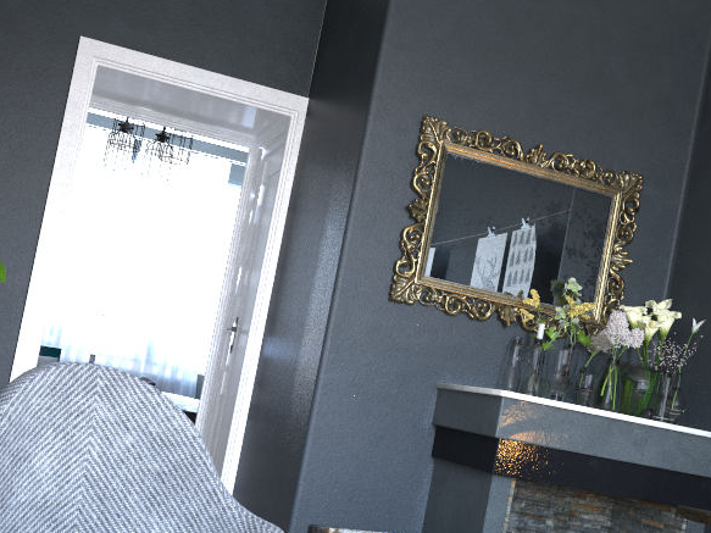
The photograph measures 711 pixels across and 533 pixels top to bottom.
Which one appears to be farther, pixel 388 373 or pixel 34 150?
pixel 34 150

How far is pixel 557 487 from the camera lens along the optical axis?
4.53 meters

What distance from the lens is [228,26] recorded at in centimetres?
542

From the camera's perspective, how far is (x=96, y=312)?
959 centimetres

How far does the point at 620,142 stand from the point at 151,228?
5799 millimetres

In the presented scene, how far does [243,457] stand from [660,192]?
229 cm

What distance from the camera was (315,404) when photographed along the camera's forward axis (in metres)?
4.26

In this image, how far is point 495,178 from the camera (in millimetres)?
4539

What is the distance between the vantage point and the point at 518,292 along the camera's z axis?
14.9ft

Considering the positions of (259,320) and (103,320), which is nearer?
(259,320)

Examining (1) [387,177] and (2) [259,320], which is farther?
(2) [259,320]

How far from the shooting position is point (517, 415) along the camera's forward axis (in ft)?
12.7

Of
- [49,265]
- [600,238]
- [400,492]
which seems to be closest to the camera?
[400,492]

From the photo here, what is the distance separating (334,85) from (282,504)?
1929 mm

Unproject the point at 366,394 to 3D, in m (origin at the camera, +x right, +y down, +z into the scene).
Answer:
(0.04, 0.52, 4.33)

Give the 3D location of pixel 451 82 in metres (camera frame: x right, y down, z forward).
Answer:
(0.40, -0.76, 4.53)

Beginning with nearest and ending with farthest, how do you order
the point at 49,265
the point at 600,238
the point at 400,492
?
the point at 400,492, the point at 600,238, the point at 49,265

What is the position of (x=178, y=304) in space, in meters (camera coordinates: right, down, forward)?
(-1.60, 0.34, 9.79)

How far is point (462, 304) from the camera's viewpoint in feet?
14.6

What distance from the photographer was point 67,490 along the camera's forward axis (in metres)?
2.05

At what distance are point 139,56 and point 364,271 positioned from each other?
172 centimetres

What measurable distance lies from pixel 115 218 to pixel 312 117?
4788mm

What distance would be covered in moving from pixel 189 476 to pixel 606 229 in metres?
2.99
